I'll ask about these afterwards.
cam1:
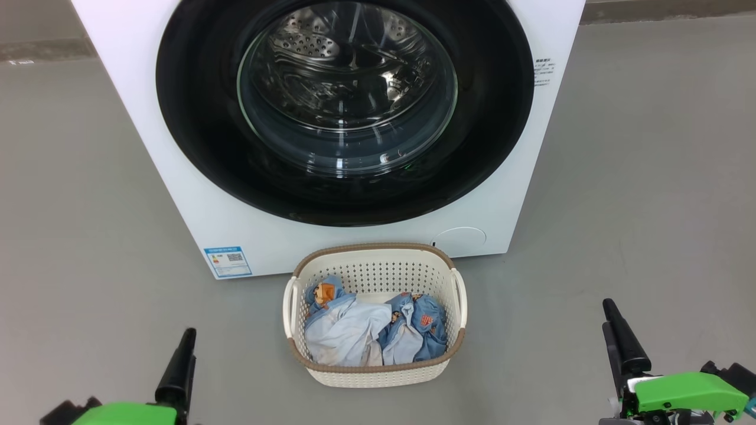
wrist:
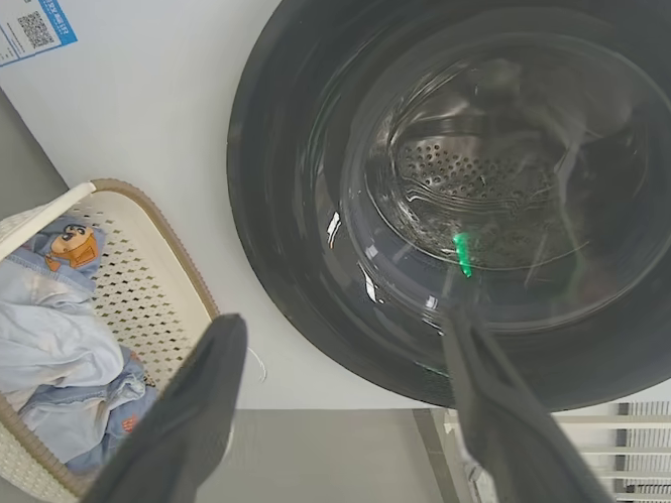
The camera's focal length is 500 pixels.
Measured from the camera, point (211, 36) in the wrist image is 39.5 cm away.
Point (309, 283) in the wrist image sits 49.3 cm from the camera.
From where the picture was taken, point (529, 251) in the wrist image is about 51.0 cm away.
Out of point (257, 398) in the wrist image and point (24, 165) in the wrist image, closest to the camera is point (24, 165) in the wrist image.
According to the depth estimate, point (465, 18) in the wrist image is 34.8 cm from the camera.
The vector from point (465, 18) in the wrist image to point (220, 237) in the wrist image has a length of 31.0 cm.
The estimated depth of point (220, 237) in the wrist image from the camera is 51.9 cm.
